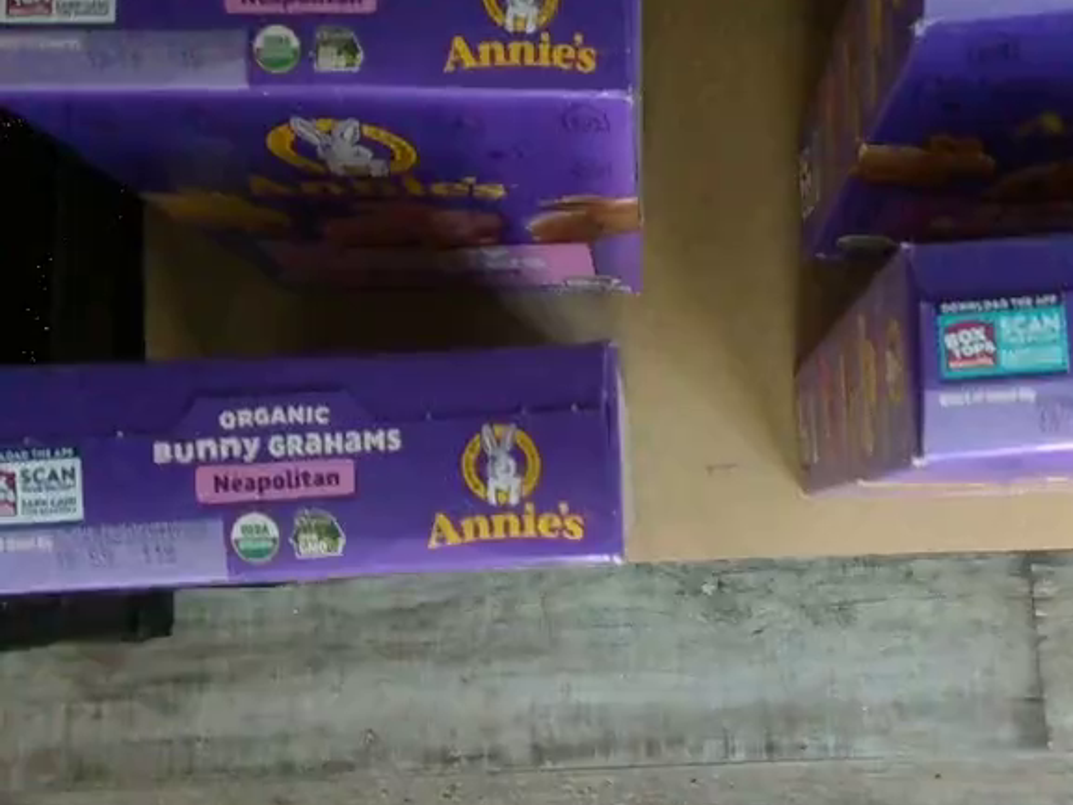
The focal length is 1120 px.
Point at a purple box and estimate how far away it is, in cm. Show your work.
Pixel: (361, 131)
Edges: (52, 133), (636, 133)
Size in the image = 636 - 52 = 584 px
True size ≈ 13.3 cm
Distance from the camera = focal length · true size / size in the image = 1120 · 13.3 / 584 = 25.5 cm
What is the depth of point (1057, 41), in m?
0.240
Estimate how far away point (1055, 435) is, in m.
0.221
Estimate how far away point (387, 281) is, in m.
0.409
